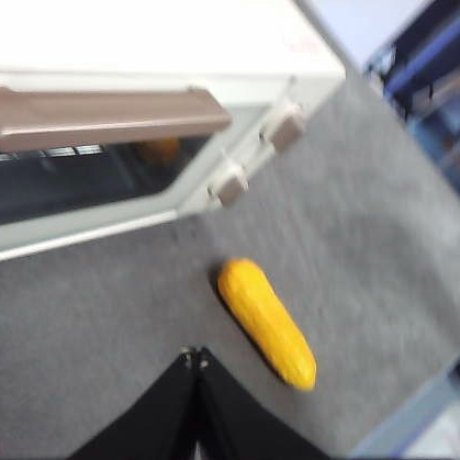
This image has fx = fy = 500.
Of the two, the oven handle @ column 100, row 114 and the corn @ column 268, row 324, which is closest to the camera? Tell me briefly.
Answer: That would be the oven handle.
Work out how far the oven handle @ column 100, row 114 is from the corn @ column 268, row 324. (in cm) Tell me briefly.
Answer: Close to 27.7cm.
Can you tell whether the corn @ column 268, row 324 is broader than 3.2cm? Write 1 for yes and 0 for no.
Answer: 1
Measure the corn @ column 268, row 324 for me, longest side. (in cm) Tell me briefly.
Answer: Roughly 14.0cm at its longest.
